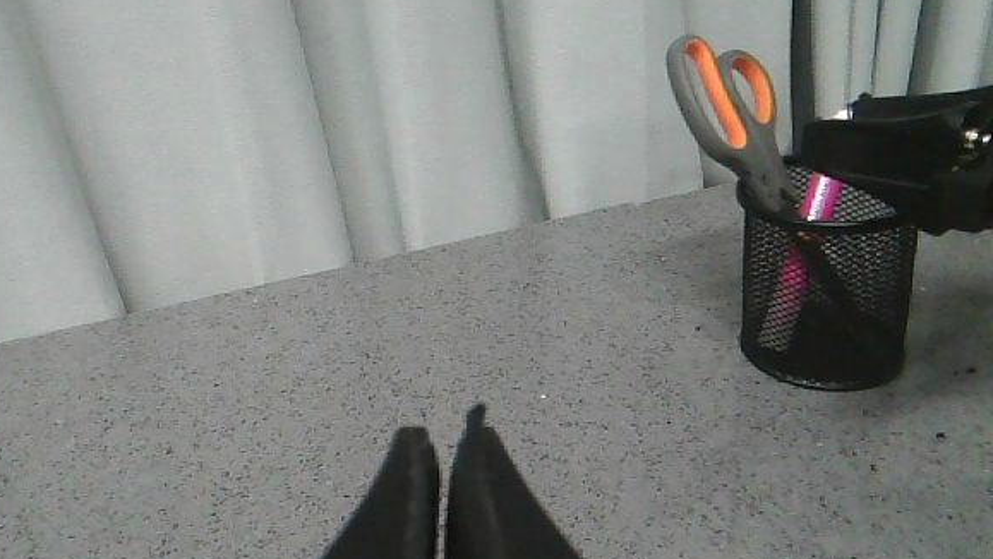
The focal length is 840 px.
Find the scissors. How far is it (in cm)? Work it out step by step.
Pixel: (746, 148)
Endpoints: (709, 45), (762, 205)
Apparent size = sqrt((762 - 709)^2 + (205 - 45)^2) = 169 px
Physical size: about 8.4 cm
Depth = focal length * physical size / apparent size = 840 * 8.4 / 169 = 41.8 cm
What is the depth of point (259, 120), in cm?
53.0
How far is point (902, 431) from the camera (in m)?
0.402
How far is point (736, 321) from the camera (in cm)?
49.6
